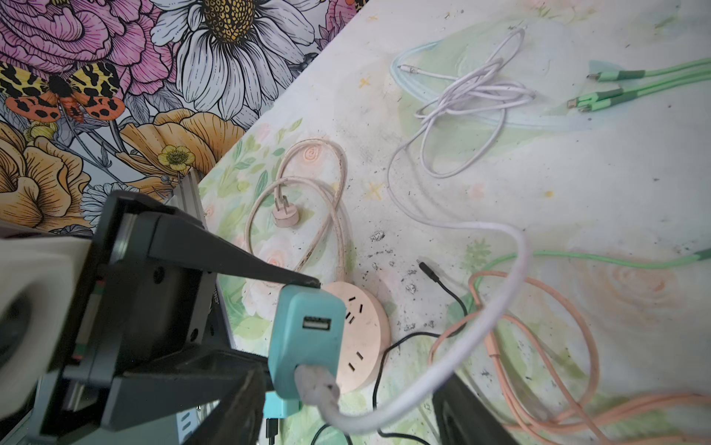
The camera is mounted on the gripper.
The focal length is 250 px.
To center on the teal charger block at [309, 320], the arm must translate left.
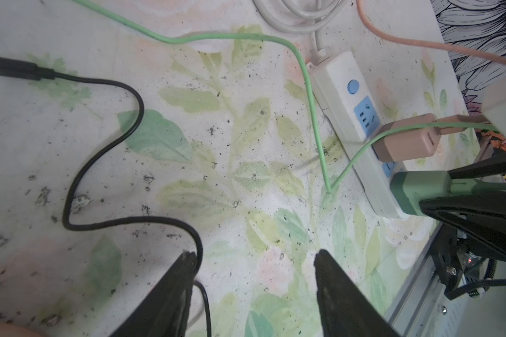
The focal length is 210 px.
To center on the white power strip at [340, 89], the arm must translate right.
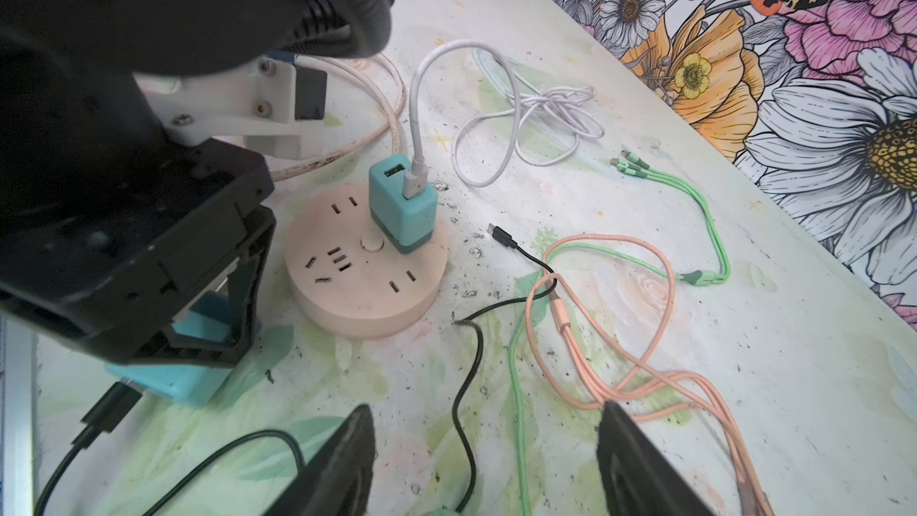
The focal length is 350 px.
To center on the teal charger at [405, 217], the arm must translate left.
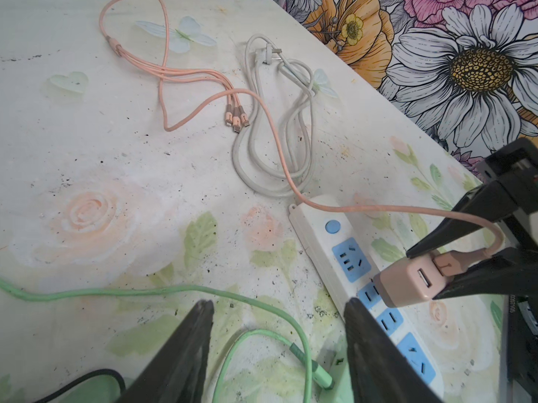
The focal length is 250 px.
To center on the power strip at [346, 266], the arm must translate right.
